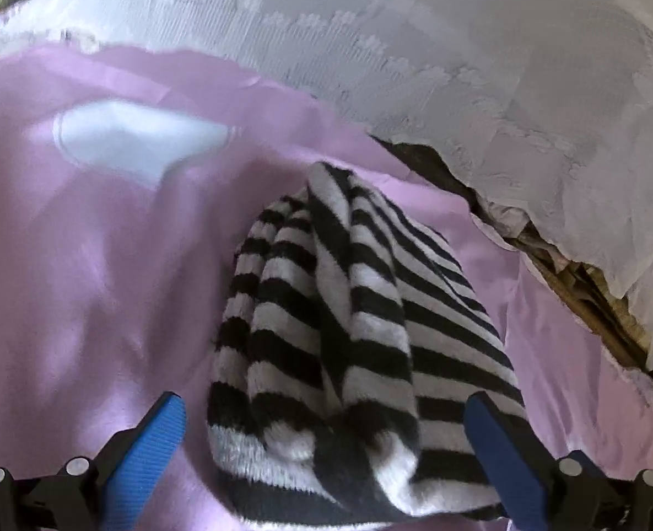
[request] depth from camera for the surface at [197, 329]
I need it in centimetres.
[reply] Approx. 14.9 centimetres
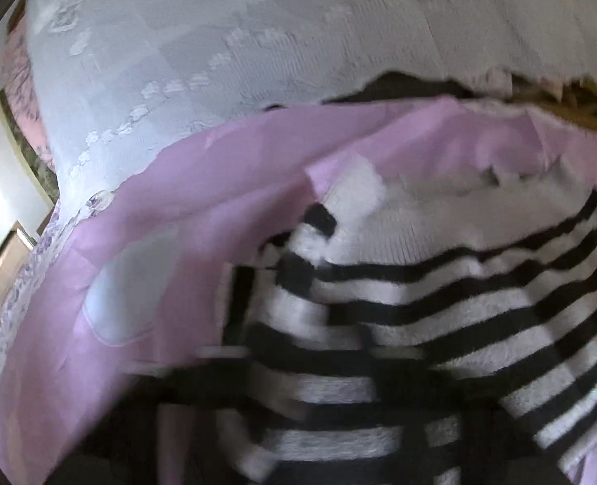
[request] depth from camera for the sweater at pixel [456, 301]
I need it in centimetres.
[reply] Approx. 11.4 centimetres
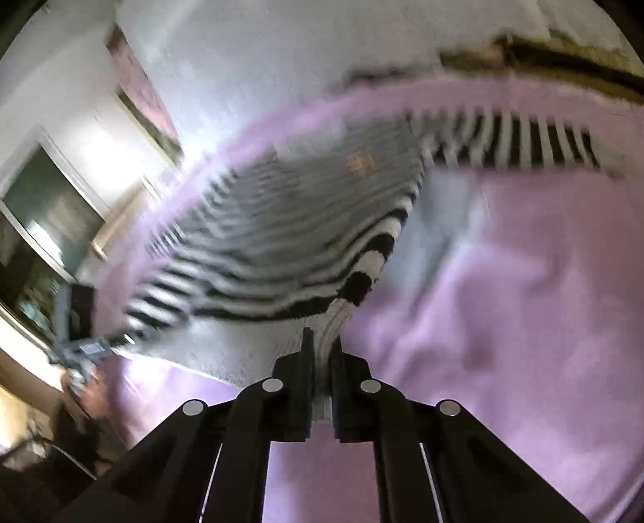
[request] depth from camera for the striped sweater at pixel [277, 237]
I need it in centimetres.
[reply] Approx. 31.9 centimetres
